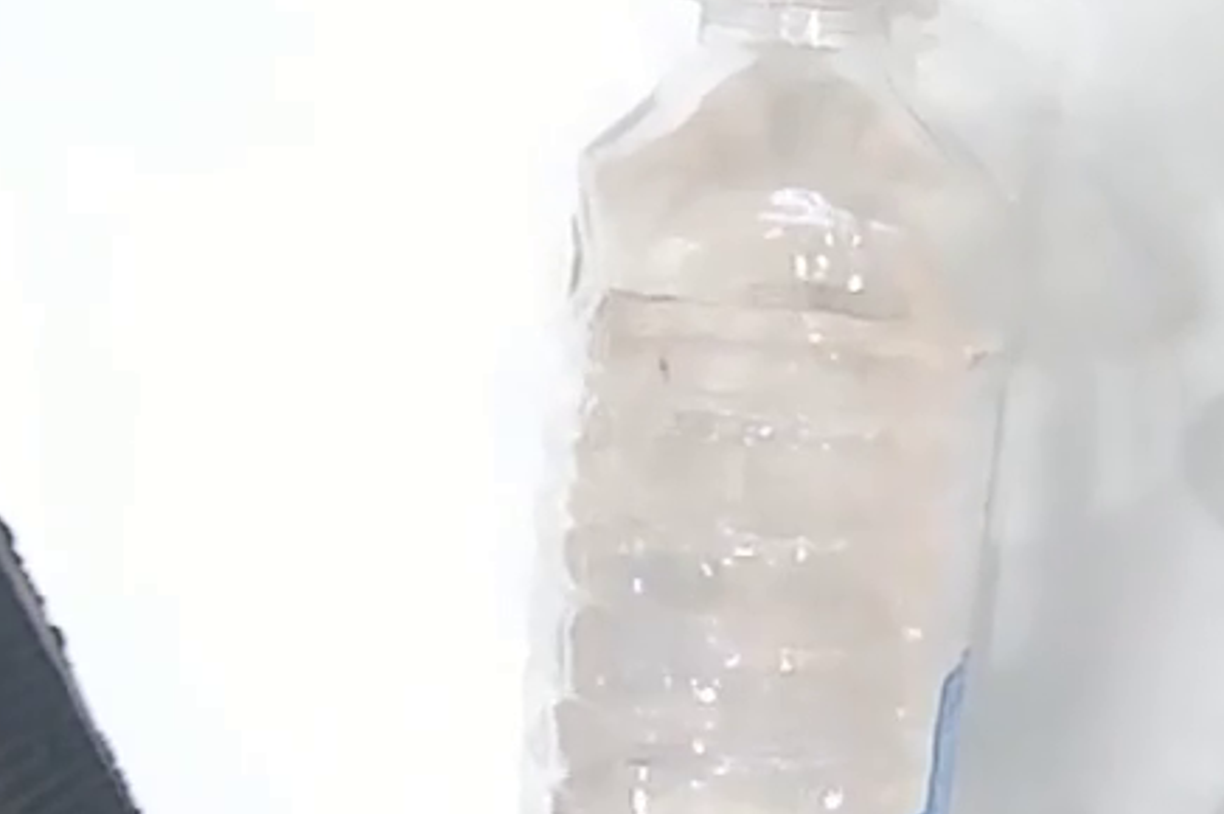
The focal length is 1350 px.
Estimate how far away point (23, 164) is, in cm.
22.6
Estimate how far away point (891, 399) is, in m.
0.165
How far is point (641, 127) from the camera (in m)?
0.169
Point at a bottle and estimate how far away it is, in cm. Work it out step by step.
Position in the image: (762, 579)
Endpoints: (569, 458), (986, 494)
Apparent span = √((986 - 569)² + (494 - 458)²) = 419 px
True span ≈ 5.5 cm
Distance from the camera = focal length × true span / apparent span = 1350 × 5.5 / 419 = 17.7 cm
